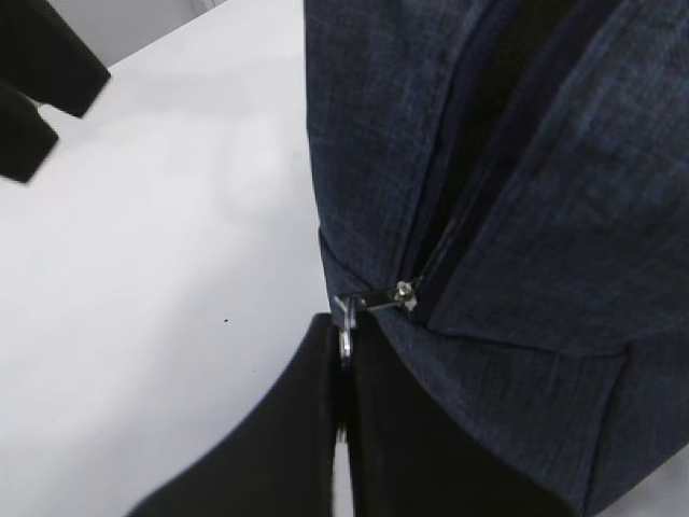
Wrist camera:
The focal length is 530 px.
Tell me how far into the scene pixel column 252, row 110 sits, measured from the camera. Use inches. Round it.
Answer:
That's 19 inches.
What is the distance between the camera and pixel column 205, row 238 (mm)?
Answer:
Maybe 366 millimetres.
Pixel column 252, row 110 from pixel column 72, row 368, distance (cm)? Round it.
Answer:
I'd say 26 centimetres.
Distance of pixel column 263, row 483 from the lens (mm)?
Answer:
61 millimetres from the camera.
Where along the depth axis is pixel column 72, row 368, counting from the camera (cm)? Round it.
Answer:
Its depth is about 31 centimetres.
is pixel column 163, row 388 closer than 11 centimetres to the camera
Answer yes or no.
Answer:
no
